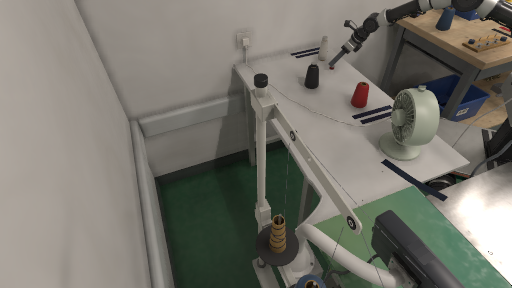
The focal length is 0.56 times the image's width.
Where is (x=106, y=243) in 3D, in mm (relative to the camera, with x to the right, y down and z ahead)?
(-361, 240, 703)

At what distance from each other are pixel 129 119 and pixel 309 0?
1.163 meters

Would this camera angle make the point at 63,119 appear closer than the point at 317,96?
Yes

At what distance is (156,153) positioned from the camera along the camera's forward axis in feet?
6.034

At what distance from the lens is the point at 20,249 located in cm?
38.3

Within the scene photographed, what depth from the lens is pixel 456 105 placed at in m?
1.620

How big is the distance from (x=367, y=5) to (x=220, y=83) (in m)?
0.968

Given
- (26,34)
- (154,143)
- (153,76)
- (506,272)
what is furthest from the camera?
(154,143)

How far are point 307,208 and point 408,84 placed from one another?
64.03 inches

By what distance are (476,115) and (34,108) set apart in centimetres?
250.9

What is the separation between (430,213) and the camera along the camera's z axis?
924 mm

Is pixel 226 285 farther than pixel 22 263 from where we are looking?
Yes

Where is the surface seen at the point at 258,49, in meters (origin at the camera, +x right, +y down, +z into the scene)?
(0.014, -0.525, 1.619)

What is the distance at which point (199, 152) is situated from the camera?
1974 mm

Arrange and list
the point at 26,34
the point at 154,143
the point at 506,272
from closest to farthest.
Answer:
the point at 26,34, the point at 506,272, the point at 154,143

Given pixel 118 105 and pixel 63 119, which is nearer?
pixel 63 119

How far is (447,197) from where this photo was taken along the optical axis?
0.956m

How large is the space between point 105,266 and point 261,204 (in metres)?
0.376

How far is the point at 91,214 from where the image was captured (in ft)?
2.180

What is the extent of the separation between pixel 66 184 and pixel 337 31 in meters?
1.627

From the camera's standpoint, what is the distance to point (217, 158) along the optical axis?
6.802 feet

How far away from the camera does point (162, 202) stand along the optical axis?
1.917 metres

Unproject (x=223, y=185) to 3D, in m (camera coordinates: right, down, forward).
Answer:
(-0.225, 0.287, 2.016)
